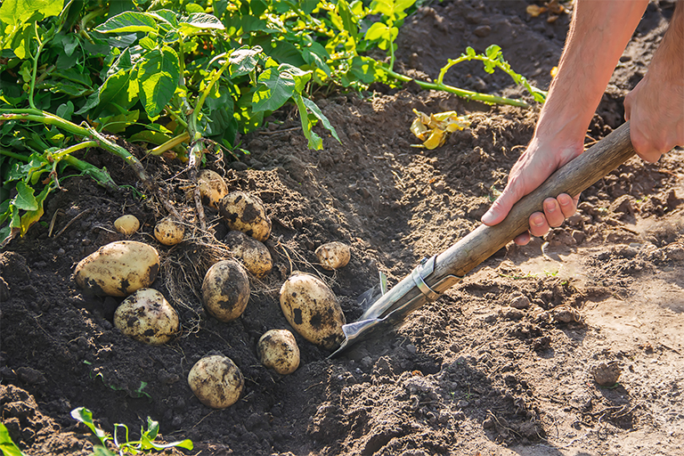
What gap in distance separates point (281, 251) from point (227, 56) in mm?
994

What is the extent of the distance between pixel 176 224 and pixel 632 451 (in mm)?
2066

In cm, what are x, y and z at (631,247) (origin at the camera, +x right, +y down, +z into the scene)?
(170, 11, 281)

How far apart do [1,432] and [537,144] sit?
7.24 feet

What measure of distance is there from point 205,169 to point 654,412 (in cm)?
233

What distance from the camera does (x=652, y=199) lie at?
3.15 m

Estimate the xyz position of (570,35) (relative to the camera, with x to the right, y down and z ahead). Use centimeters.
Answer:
(104, -88, 218)

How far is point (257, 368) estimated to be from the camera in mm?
2055

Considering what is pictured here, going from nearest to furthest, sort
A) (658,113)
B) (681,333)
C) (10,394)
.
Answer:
(10,394) < (658,113) < (681,333)

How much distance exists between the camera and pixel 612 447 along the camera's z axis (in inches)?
72.5

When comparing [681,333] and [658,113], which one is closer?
[658,113]

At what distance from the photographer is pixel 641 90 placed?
1994 mm

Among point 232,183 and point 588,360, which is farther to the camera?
point 232,183

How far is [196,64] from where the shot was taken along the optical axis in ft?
8.82

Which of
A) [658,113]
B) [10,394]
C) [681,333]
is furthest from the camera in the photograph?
[681,333]

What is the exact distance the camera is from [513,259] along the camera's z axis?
2949 mm

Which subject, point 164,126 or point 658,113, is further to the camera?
point 164,126

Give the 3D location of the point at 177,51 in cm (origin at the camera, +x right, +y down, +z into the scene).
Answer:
(-83, -90, 242)

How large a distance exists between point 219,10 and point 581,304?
258cm

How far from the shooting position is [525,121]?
3711mm

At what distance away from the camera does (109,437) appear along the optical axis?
1.63 m

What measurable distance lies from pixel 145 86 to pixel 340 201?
55.0 inches

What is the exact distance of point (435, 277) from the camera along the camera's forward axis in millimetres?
2223
